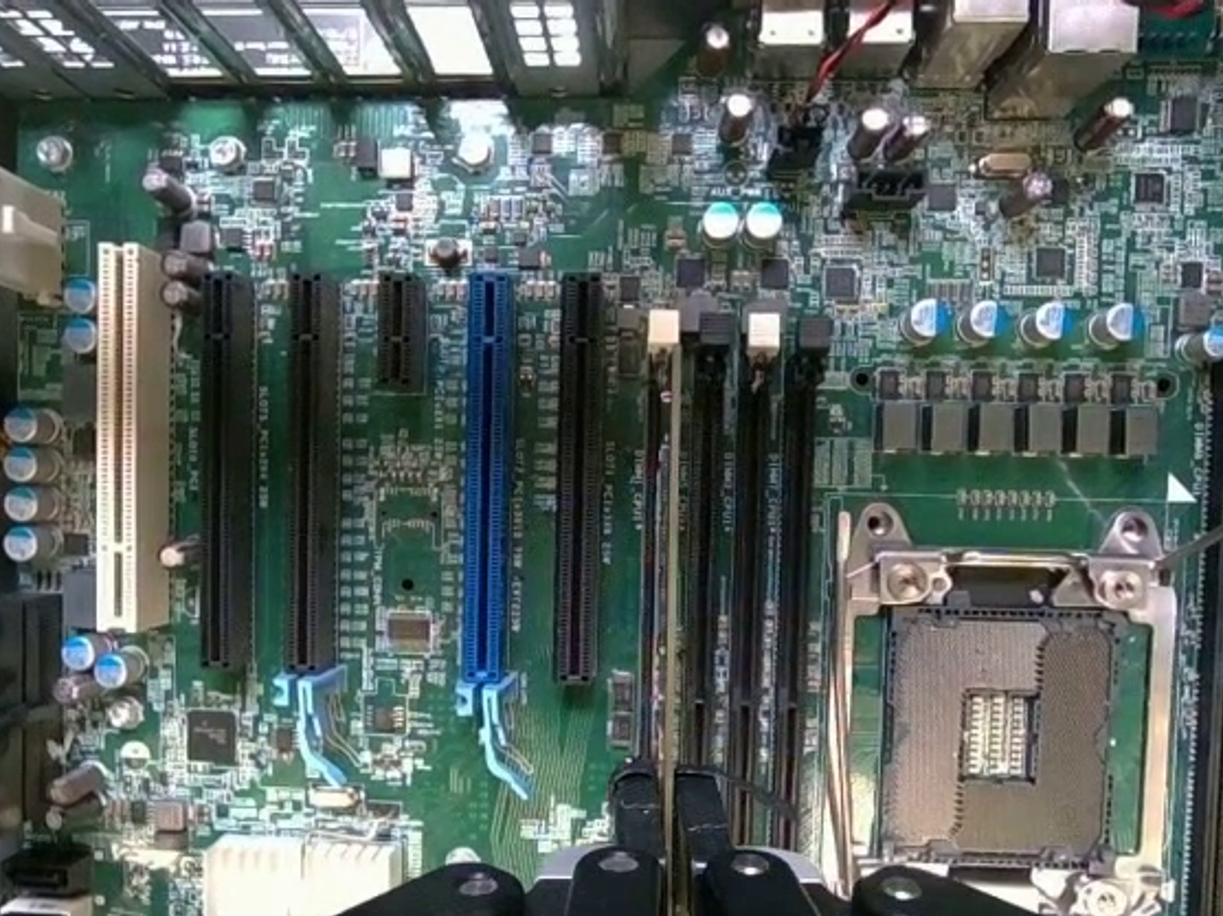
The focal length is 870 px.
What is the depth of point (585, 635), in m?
0.19
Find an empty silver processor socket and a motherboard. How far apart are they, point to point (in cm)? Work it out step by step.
Empty silver processor socket: pixel (995, 734), depth ≈ 19.3 cm
Motherboard: pixel (411, 550), depth ≈ 20.1 cm
Gap in the image plane ≈ 13.9 cm
Depth gap = 20.1 - 19.3 = 0.8 cm
Total distance = sqrt(gap in the image plane^2 + depth gap^2) = sqrt(13.9^2 + 0.8^2) = 13.9 cm
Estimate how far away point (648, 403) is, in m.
0.19
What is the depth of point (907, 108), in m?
0.19
